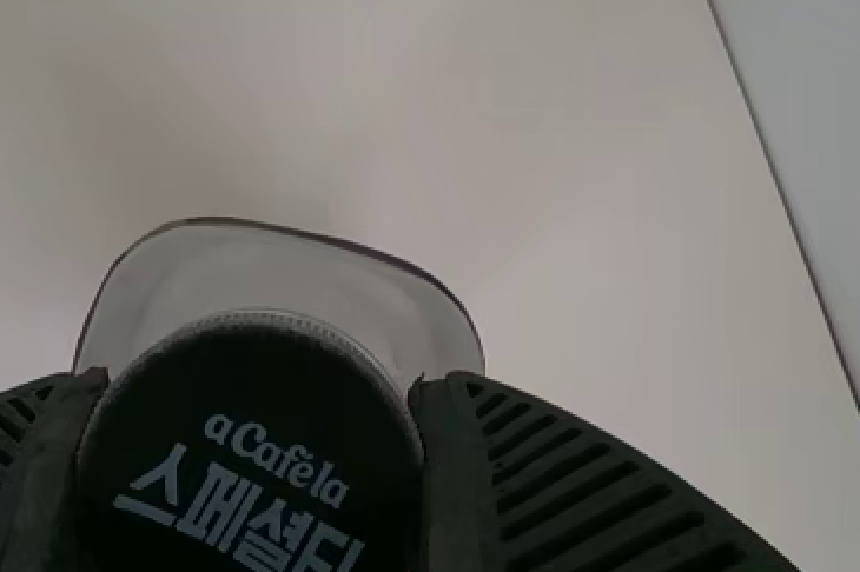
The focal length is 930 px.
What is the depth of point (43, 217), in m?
0.300
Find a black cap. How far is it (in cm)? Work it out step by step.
Location: (250, 457)
Opposite edges: (78, 488), (418, 488)
Size in pixels = 418 - 78 = 340 px
True size: about 3.6 cm
Distance = focal length * true size / size in pixels = 930 * 3.6 / 340 = 9.8 cm
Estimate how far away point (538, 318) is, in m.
0.305
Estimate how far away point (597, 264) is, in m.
0.306
